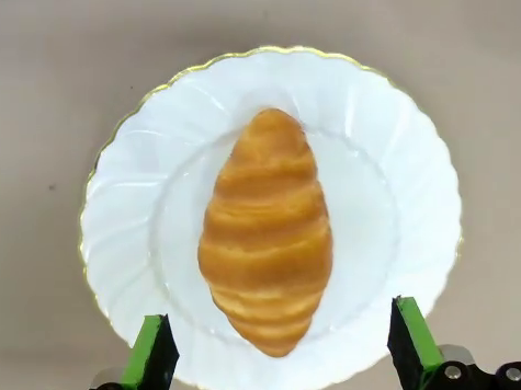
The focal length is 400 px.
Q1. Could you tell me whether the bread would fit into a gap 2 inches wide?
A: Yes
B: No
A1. B

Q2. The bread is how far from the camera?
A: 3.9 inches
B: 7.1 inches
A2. B

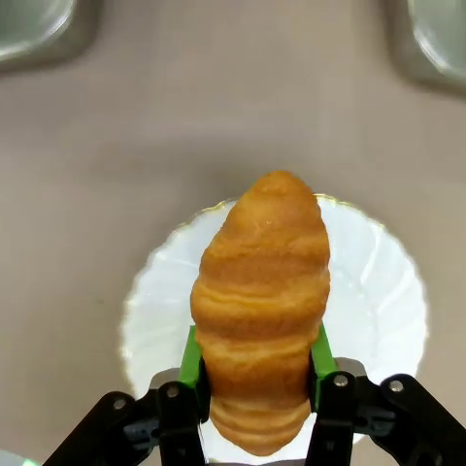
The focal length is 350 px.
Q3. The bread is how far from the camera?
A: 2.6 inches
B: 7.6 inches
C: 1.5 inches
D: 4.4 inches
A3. D

